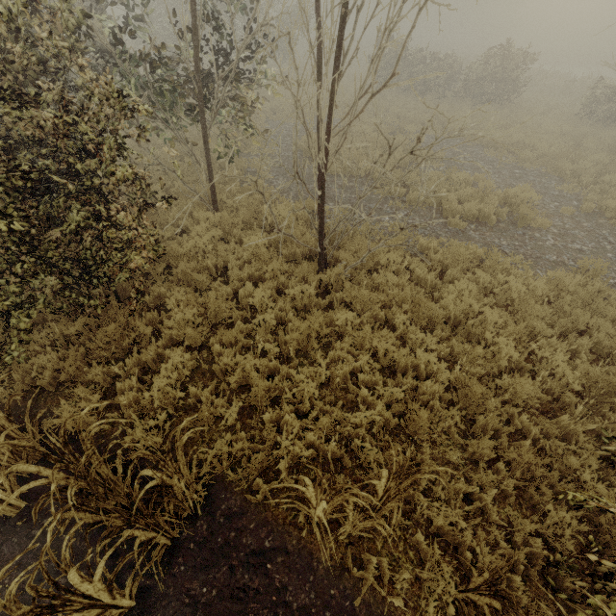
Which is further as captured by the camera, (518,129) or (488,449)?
(518,129)

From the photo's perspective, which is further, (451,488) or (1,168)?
(451,488)

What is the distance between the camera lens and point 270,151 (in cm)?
1313

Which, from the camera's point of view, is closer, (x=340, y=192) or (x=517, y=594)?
(x=517, y=594)

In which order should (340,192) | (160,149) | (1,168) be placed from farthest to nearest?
(160,149) → (340,192) → (1,168)

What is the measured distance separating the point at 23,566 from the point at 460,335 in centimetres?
687

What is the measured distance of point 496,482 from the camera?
3805 millimetres

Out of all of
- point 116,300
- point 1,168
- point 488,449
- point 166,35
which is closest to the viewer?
point 1,168

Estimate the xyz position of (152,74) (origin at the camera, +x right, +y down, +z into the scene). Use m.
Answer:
(-3.24, -4.86, 6.41)

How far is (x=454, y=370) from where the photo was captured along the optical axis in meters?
5.32

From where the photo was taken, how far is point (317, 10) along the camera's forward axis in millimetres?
4840

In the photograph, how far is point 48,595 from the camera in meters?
1.98

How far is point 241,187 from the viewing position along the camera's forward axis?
31.1 ft

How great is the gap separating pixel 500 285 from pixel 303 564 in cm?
658

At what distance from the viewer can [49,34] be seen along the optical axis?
333 centimetres

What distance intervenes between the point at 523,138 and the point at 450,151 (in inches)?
157

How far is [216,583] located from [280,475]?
3.90ft

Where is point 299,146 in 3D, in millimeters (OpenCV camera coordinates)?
(-359, -7070, 13508)

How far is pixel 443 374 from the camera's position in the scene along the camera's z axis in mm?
4895

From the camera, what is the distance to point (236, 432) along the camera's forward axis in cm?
439

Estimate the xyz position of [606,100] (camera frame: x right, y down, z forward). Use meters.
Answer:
(16.90, -11.73, 17.42)

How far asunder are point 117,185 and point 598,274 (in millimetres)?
9586

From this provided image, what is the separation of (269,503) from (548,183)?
14.6 m
